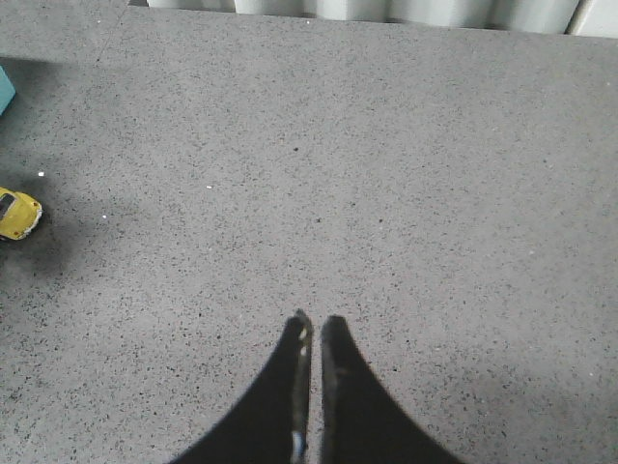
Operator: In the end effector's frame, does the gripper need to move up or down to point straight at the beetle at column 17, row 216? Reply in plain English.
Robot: To aim directly at the beetle at column 17, row 216, the end effector must shift, in its own frame, down.
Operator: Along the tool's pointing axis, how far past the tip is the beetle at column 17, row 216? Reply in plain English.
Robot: The axial distance from the jaws to the beetle at column 17, row 216 is 31.8 cm.
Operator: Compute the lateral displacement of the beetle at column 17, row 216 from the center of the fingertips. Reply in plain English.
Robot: I need to move sideways to line up with the beetle at column 17, row 216, and the move is 26.7 cm to the left.
